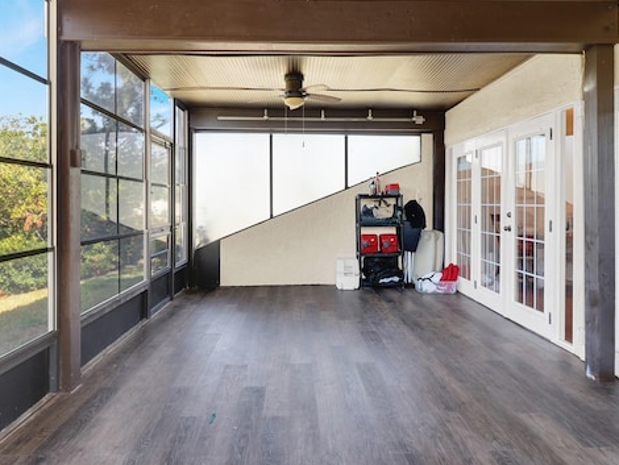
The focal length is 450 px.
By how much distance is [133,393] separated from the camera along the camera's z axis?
9.84ft

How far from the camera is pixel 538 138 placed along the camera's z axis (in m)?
4.48

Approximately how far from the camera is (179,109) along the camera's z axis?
20.8 ft

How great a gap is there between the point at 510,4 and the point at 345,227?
432 centimetres

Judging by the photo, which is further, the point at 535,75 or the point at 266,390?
the point at 535,75

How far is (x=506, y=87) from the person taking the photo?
5.06m

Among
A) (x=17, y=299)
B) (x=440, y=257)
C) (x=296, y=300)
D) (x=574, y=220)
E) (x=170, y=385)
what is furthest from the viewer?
(x=440, y=257)

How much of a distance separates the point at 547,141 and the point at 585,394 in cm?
228

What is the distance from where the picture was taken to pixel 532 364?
364 cm

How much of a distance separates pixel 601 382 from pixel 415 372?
127 centimetres

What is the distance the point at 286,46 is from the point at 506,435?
2.87 meters

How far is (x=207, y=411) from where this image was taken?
108 inches

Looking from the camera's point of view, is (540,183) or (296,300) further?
(296,300)

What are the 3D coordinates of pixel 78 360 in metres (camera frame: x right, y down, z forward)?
(-1.64, 0.90, 3.15)

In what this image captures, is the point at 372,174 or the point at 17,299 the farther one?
the point at 372,174

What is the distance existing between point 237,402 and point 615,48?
3574 mm

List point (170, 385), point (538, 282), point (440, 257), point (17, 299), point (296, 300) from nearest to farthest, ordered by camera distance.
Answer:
point (17, 299)
point (170, 385)
point (538, 282)
point (296, 300)
point (440, 257)

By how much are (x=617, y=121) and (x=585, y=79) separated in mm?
394

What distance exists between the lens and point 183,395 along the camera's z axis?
2.97 metres

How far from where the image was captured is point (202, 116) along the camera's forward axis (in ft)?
21.9

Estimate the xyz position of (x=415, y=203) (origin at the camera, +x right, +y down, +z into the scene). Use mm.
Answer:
(1636, -451, 7094)

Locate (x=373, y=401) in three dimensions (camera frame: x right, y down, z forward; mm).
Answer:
(403, 1074, 2915)

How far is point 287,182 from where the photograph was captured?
7144 mm
